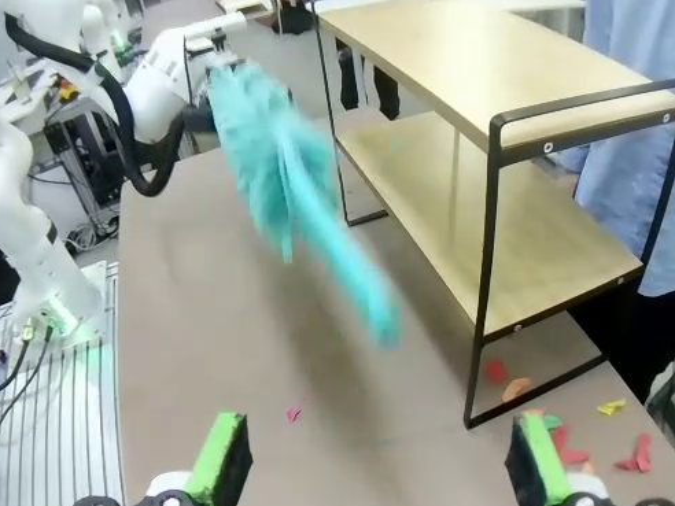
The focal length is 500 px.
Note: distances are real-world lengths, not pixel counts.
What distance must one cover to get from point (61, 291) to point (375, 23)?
0.747 m

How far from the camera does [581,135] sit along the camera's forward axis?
0.299 m

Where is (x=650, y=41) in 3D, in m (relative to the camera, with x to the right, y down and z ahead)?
(0.363, -0.251, 0.459)

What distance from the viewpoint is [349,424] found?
541 millimetres

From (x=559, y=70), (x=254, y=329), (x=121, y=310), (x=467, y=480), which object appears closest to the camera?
(x=559, y=70)

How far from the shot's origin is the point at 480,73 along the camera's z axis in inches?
14.69

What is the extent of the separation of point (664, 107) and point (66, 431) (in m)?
0.927

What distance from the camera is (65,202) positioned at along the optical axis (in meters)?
2.283

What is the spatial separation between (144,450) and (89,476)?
0.222m

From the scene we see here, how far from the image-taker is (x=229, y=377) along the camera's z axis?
610mm

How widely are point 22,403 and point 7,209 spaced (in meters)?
0.369

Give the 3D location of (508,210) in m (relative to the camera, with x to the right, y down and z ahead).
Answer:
(0.190, -0.049, 0.529)

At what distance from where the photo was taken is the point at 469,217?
52.9 cm

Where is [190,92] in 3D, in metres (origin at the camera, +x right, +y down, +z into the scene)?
(-0.203, -0.222, 0.638)

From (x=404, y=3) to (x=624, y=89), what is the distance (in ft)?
1.122

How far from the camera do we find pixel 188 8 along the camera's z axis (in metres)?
2.463

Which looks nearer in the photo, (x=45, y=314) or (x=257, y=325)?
(x=257, y=325)

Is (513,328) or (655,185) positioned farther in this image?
(655,185)

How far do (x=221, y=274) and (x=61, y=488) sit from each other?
1.460 ft

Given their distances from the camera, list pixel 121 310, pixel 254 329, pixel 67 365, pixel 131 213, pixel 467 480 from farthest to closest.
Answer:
1. pixel 131 213
2. pixel 67 365
3. pixel 121 310
4. pixel 254 329
5. pixel 467 480

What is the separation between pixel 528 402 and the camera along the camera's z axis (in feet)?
1.705

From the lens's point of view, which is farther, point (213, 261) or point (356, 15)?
point (213, 261)

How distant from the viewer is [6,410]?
74.5cm
